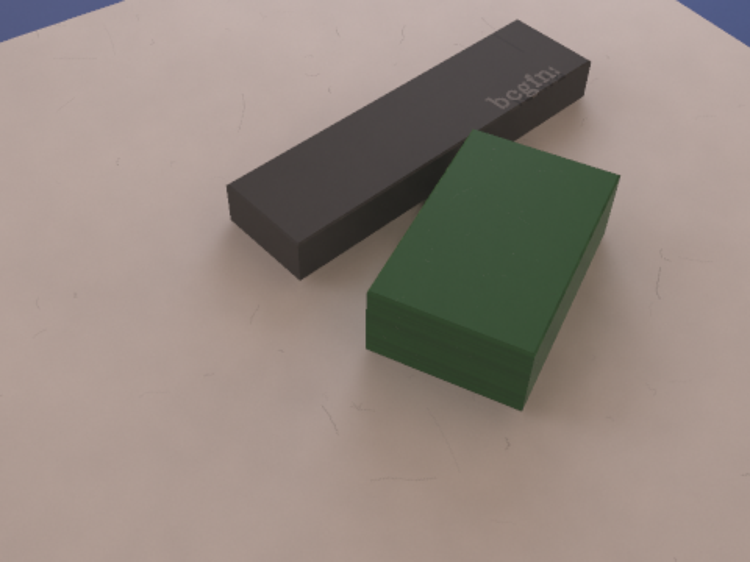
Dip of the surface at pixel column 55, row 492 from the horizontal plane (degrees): 0 deg
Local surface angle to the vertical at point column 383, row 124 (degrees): 90 deg
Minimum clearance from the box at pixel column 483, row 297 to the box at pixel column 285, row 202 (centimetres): 0.6 centimeters
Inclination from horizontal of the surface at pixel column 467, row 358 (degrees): 90 deg
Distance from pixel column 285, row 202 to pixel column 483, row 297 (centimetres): 8.7 centimeters
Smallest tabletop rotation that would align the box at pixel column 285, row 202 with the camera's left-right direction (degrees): 43 deg
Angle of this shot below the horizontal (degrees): 49 deg
